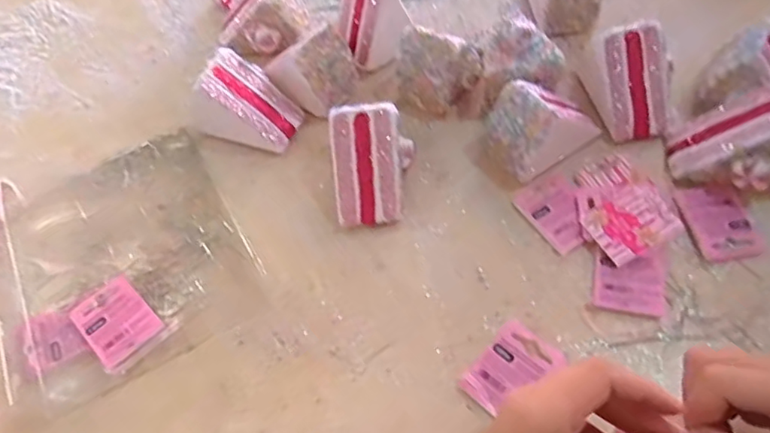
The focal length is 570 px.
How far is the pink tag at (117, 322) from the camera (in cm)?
40.5
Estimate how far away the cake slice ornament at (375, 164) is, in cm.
43.2
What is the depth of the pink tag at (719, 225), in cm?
41.9
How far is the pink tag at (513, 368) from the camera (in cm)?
37.3
